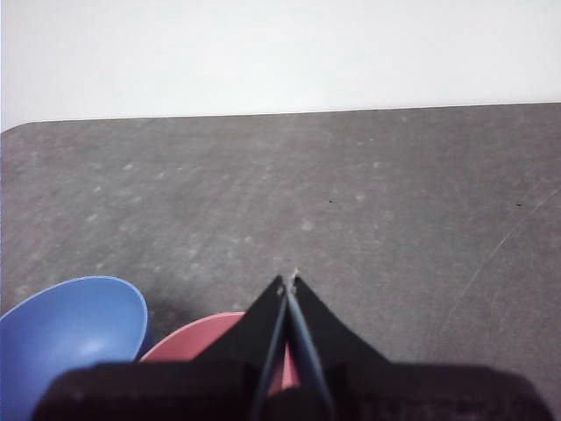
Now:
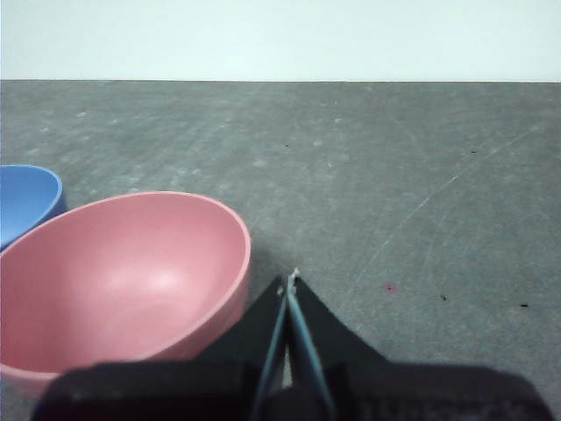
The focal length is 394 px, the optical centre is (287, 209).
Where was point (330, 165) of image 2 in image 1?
[376, 227]
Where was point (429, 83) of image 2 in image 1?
[465, 108]
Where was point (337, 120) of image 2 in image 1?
[376, 165]
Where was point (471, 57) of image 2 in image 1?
[508, 79]
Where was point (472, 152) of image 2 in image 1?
[518, 205]
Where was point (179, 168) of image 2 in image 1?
[232, 236]
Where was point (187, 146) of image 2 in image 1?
[235, 207]
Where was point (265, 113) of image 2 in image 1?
[303, 158]
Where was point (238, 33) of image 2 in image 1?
[269, 69]
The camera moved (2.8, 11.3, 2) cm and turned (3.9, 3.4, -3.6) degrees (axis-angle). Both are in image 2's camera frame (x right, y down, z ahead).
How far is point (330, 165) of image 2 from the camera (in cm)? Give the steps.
Same point in image 1: (376, 227)
Lens distortion: small
Corrected for the turn = (376, 227) rotated by (-3.9, -3.4, 3.6) degrees = (350, 258)
Disparity in y = 258 - 165 = 93 px
Pixels from centre = 258 - 209 = 49 px
Depth = (focal length * move down - pixels from centre * move ahead) / disparity = (394 * 11.3 - 49 * 2) / 93 = (4452.2 - 98) / 93 = 4354.2 / 93 = 46.8 cm
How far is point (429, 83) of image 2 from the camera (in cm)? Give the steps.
Same point in image 1: (465, 108)
Lens distortion: small
Corrected for the turn = (465, 108) rotated by (-3.9, -3.4, 3.6) degrees = (440, 148)
Disparity in y = 148 - 83 = 65 px
Pixels from centre = 148 - 209 = -61 px
Depth = (focal length * move down - pixels from centre * move ahead) / disparity = (394 * 11.3 - (-61) * 2) / 65 = (4452.2 - (-122)) / 65 = 4574.2 / 65 = 70.4 cm
